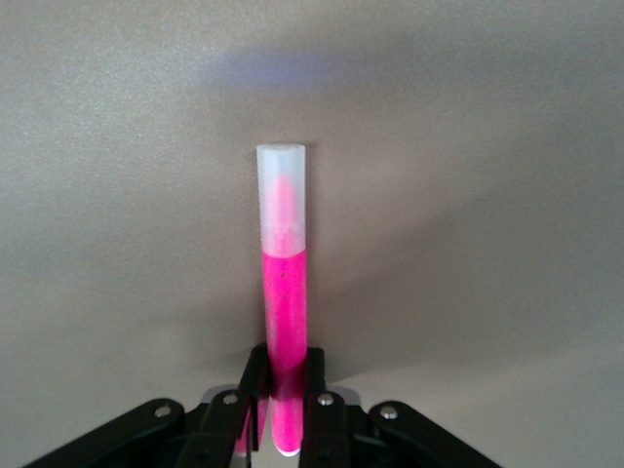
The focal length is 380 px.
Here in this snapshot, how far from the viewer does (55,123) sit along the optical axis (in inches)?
4.80

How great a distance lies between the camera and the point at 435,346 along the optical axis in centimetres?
15.7

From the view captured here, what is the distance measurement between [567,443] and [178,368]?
0.604ft

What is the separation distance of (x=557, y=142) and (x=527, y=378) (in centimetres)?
10.2

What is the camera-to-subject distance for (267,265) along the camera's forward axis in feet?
0.431

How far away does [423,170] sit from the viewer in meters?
0.129

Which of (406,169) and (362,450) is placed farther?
(406,169)

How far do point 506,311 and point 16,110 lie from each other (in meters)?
0.190

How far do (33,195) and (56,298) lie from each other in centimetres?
4.2

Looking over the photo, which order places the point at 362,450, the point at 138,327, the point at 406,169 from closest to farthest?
the point at 362,450
the point at 406,169
the point at 138,327

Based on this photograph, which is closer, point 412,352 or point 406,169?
point 406,169

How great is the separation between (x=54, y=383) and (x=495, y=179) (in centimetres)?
19.7

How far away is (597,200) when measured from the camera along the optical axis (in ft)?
0.439

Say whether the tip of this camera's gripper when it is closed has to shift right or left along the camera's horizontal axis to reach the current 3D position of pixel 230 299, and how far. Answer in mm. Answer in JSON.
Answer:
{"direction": "left", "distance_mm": 22}

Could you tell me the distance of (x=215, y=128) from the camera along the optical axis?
0.404ft

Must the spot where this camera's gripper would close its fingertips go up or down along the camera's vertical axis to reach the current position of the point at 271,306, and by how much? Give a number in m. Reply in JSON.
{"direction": "up", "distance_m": 0.034}

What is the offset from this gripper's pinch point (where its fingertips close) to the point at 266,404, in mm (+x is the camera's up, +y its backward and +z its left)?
(-8, 12, 8)

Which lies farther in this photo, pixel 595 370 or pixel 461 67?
pixel 595 370

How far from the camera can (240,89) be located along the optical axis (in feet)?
0.390

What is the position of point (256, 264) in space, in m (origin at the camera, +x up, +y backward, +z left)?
(-0.011, -0.142, 0.022)

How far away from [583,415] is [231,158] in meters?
0.192

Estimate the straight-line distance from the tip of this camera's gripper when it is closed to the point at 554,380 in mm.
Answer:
116

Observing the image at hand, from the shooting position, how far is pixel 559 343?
157 mm

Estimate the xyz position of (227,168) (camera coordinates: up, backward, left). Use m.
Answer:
(0.023, -0.128, 0.029)

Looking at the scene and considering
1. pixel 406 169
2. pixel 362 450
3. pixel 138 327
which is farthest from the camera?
pixel 138 327

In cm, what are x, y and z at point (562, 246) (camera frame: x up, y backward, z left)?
(-0.4, -14.0, -9.3)

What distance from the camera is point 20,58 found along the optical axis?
0.115 m
